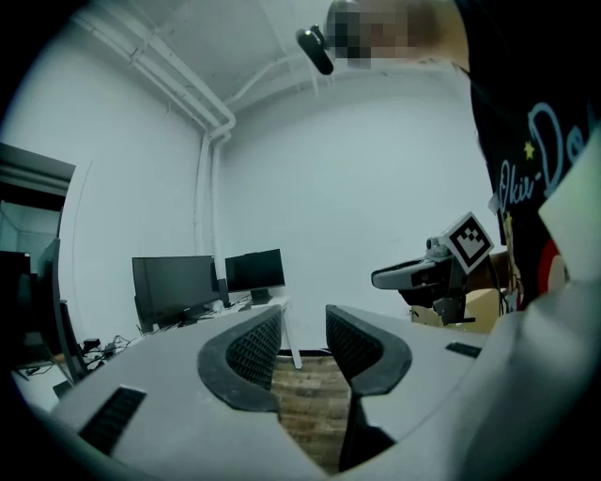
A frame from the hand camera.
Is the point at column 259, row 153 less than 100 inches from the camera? yes
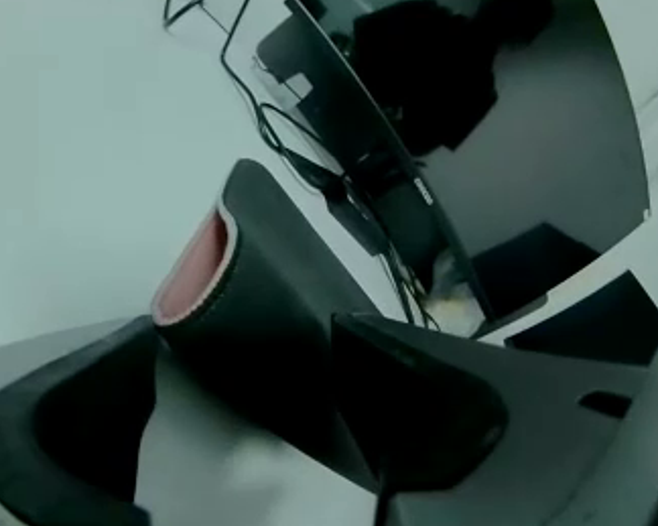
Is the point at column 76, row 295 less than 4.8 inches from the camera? yes
